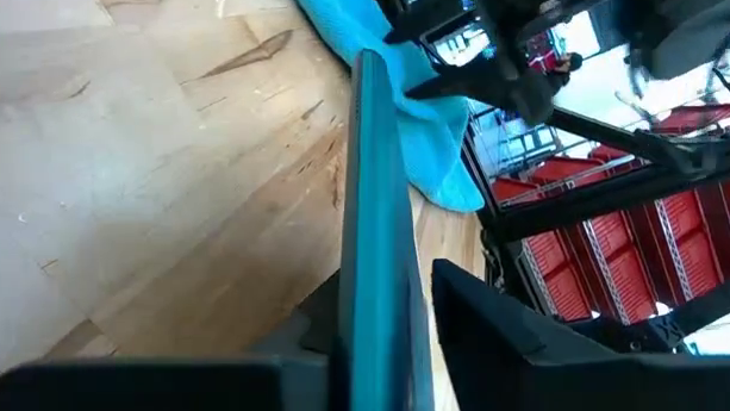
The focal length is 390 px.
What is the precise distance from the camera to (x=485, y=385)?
7.1 centimetres

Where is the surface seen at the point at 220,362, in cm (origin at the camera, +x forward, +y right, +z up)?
(3.5, -1.3, -1.4)

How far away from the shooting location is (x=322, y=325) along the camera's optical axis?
0.219 feet

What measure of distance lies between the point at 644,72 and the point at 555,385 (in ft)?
0.952

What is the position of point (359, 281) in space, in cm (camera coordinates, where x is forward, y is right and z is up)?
(6.6, -0.1, -1.3)

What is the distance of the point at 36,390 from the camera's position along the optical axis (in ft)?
0.115

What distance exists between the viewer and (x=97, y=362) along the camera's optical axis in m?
0.034

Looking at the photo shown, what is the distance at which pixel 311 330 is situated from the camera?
0.065 m

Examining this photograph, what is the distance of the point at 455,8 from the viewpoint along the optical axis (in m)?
0.296

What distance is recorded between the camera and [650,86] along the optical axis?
0.869ft

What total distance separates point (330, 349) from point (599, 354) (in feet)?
0.134

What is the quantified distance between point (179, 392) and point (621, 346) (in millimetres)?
649

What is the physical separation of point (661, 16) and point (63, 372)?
1.091 feet

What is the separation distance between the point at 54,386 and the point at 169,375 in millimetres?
11

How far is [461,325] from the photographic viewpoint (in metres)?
0.082

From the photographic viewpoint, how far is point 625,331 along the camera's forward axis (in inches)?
21.35

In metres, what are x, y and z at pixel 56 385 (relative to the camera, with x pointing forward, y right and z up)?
(0.035, -0.028, -0.016)
